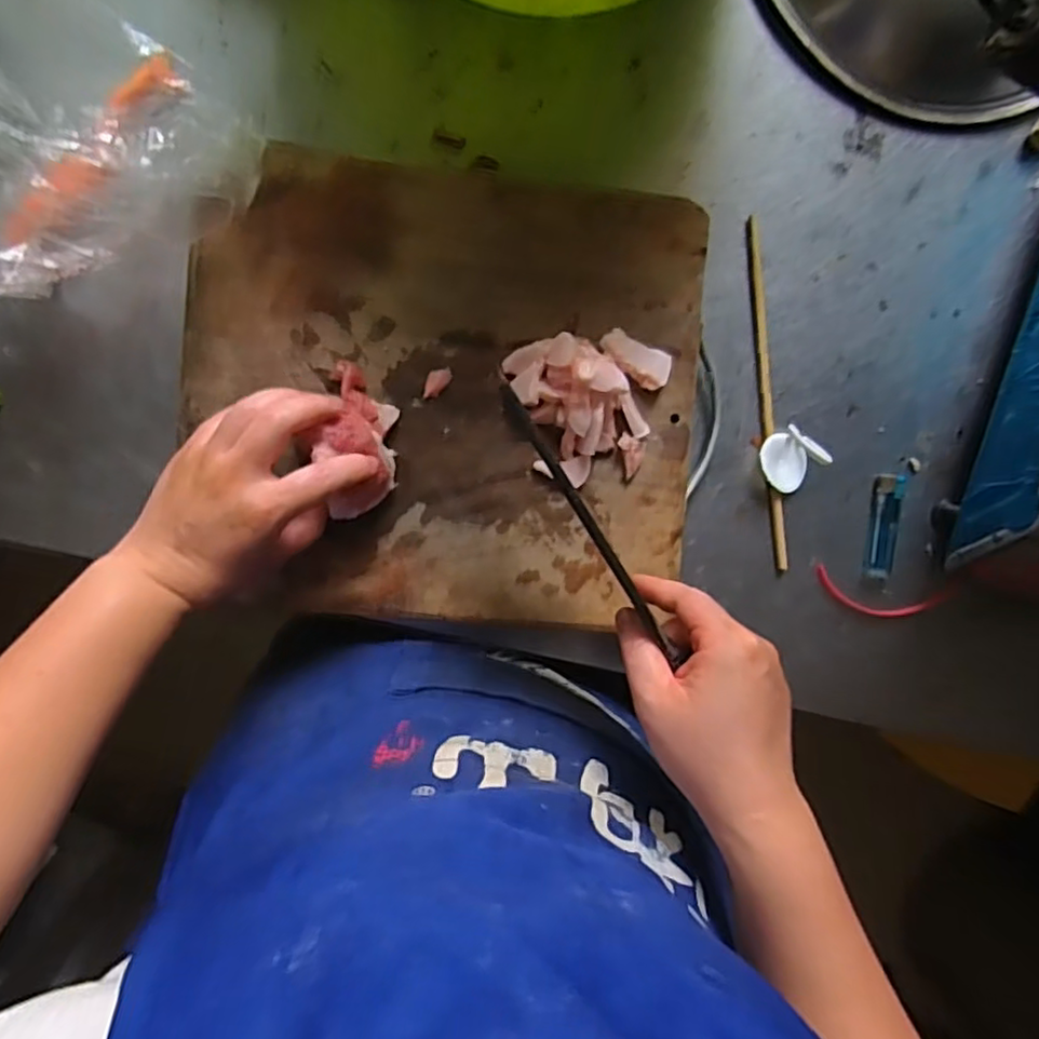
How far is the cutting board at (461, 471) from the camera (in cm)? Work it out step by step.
Edge pixels: (182, 385), (697, 385)
Actual size ~ 35.3 cm
Size in pixels = 697 - 182 = 515 px
Focal length ~ 700 px
Depth = focal length * actual size / size in pixels = 700 * 35.3 / 515 = 48.0 cm
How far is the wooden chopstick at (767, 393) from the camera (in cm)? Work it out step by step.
Edge pixels: (749, 216), (780, 573)
Actual size ~ 27.3 cm
Size in pixels = sqrt((780 - 749)**2 + (573 - 216)**2) = 358 px
Depth = focal length * actual size / size in pixels = 700 * 27.3 / 358 = 53.4 cm
